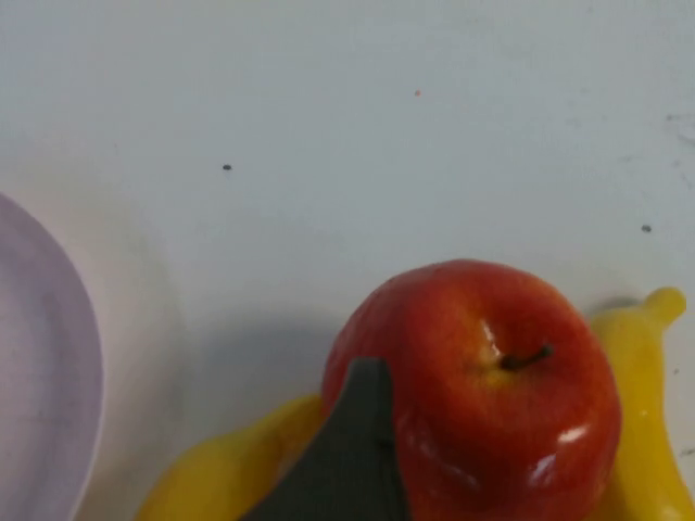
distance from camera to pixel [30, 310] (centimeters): 22.2
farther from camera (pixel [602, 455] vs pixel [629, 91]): pixel [629, 91]
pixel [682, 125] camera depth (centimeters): 31.0
